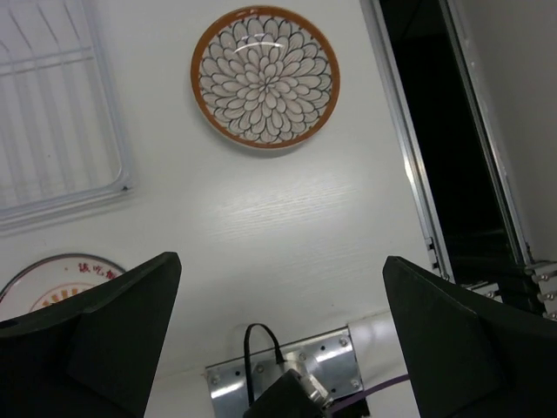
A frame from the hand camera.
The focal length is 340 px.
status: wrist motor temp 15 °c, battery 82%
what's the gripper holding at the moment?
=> nothing, it's empty
Quick one: depth of the petal-patterned plate at column 265, row 77, in centimetres?
=> Roughly 49.5 centimetres.
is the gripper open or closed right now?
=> it's open, with its two fingers spread apart.
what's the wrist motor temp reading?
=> 15 °c
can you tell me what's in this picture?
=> a robot gripper is over a white surface with a brown-rimmed petal-patterned dish, part of another dish with red writing, a clear plastic rack or tray, and some metal rails and cables.
Find the depth of the spot at pixel column 293, row 57. [centimetres]
=> Roughly 50.2 centimetres.
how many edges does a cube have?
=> 12 edges
What distance separates the spot at pixel column 385, row 18 from the petal-patterned plate at column 265, row 77, in centimetres?
=> Roughly 24.6 centimetres.
